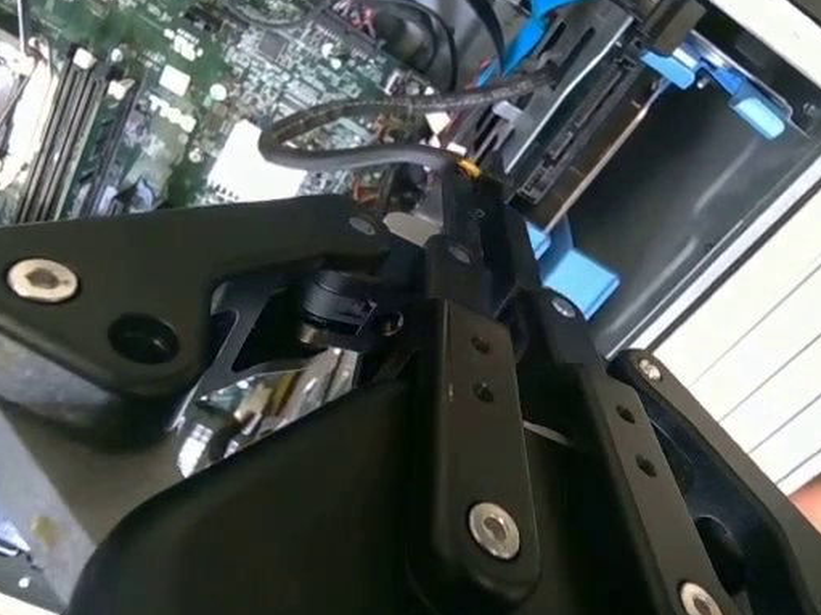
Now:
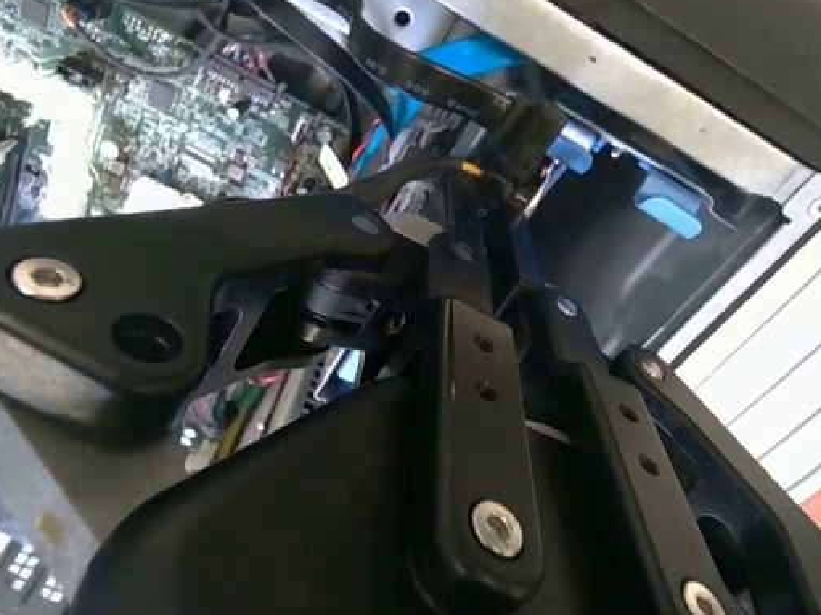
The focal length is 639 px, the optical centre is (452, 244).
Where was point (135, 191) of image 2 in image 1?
[234, 134]
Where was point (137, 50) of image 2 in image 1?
[255, 3]
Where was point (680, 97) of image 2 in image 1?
[783, 6]
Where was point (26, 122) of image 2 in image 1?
[145, 64]
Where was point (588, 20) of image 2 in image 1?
out of view
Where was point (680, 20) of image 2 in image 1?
out of view
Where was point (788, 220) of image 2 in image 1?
out of view
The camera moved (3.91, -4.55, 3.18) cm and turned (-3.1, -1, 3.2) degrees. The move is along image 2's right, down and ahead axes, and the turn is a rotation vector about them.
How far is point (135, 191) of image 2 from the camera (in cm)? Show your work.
In image 1: (234, 134)
Lens distortion: small
Corrected for the turn = (234, 134) rotated by (3.1, 1, -3.2) degrees = (237, 111)
Disparity in x = 237 − 135 = 102 px
Pixels from centre = 237 − 452 = -215 px
Depth = (focal length × move right − pixels from centre × move ahead) / disparity = (639 × 3.91 − (-215) × 3.18) / 102 = (2498.49 − (-683.7)) / 102 = 3182.19 / 102 = 31.2 cm
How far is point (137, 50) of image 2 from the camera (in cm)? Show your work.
In image 1: (255, 3)
Lens distortion: small
Corrected for the turn = (255, 3) rotated by (3.1, 1, -3.2) degrees = (249, -25)
Disparity in x = 249 − 137 = 112 px
Pixels from centre = 249 − 452 = -203 px
Depth = (focal length × move right − pixels from centre × move ahead) / disparity = (639 × 3.91 − (-203) × 3.18) / 112 = (2498.49 − (-645.54)) / 112 = 3144.03 / 112 = 28.1 cm
